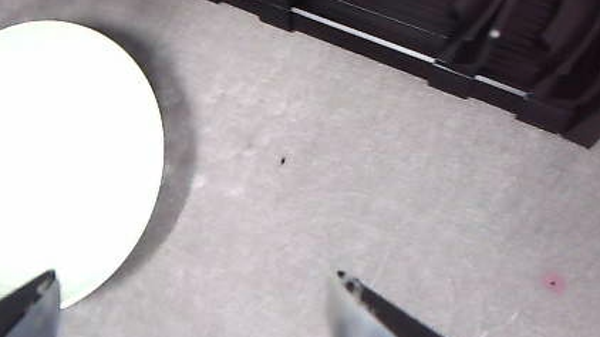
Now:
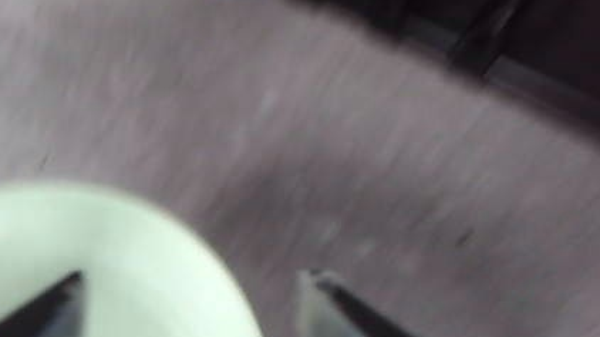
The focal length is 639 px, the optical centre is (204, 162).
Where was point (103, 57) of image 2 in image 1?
out of view
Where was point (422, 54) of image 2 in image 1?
[239, 2]
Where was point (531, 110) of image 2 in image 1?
[333, 44]
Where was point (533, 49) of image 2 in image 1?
out of view
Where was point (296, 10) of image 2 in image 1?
out of view
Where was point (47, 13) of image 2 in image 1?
out of view
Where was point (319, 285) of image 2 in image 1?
on the gripper
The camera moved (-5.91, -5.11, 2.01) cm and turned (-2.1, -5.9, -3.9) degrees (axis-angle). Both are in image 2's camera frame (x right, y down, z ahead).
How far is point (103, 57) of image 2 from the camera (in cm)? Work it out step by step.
In image 1: out of view, so can't triangulate
Depth: about 48.4 cm
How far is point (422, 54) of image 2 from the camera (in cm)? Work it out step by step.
In image 1: (239, 2)
Lens distortion: small
Corrected for the turn = (239, 2) rotated by (2.1, 5.9, 3.9) degrees = (318, -20)
Shift in x = 318 - 422 = -104 px
Pixels from centre = 318 - 204 = 114 px
Depth = (focal length * move right - pixels from centre * move ahead) / shift = (639 * (-5.91) - 114 * 2.01) / (-104) = (-3776.49 - 229.14) / (-104) = -4005.63 / (-104) = 38.5 cm
